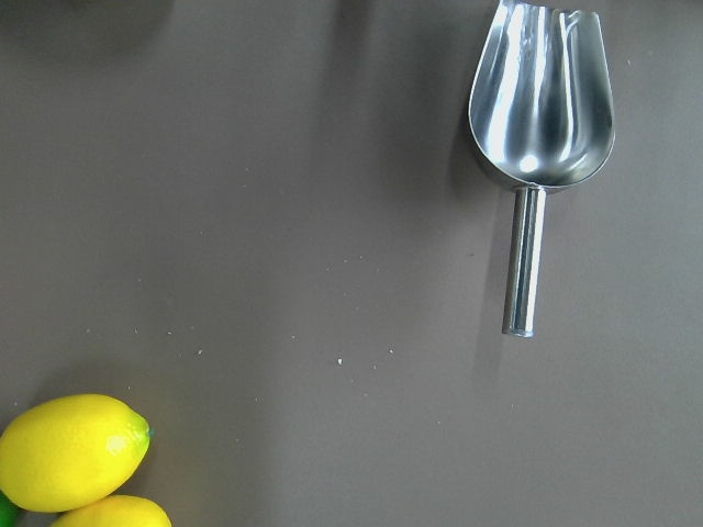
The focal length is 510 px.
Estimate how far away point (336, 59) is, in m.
0.36
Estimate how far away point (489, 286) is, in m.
0.37
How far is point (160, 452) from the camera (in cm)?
35.3
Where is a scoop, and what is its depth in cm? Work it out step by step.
Position in the image: (540, 103)
Opposite edges: (484, 169), (602, 164)
Apparent size = sqrt((602 - 484)**2 + (169 - 164)**2) = 118 px
Real size ~ 7.6 cm
Depth = focal length * real size / apparent size = 510 * 7.6 / 118 = 32.8 cm
